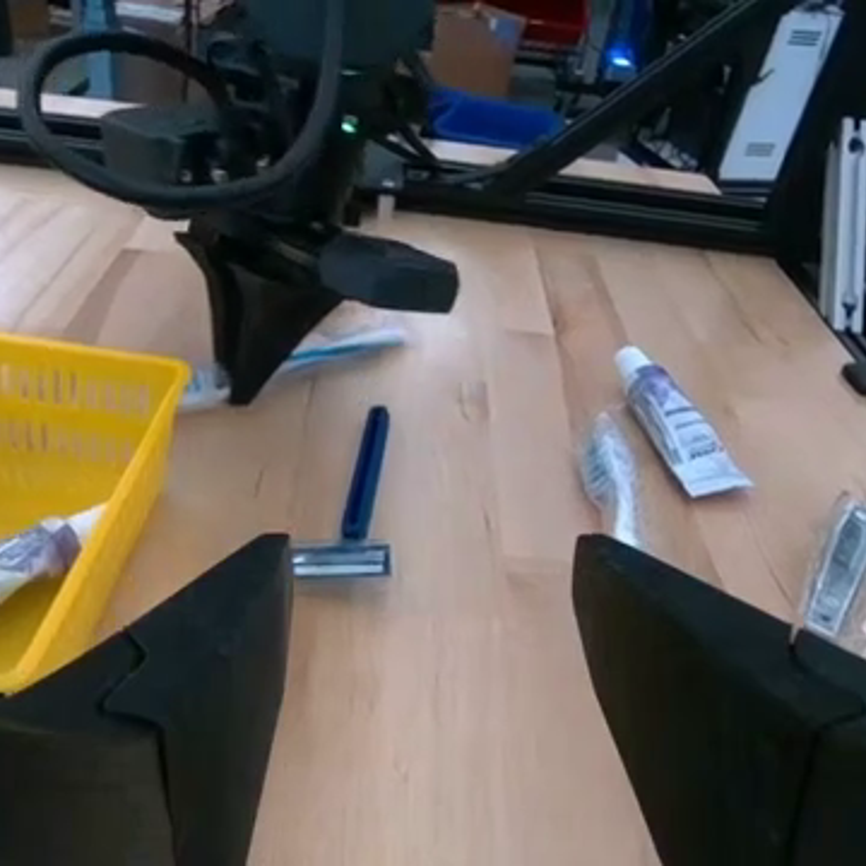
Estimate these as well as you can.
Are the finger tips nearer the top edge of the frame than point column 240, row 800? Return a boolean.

true

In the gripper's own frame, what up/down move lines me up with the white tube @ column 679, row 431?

down: 7.0 centimeters

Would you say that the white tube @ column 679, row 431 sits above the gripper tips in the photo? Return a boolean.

true

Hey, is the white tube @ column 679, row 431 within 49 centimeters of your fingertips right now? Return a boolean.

true

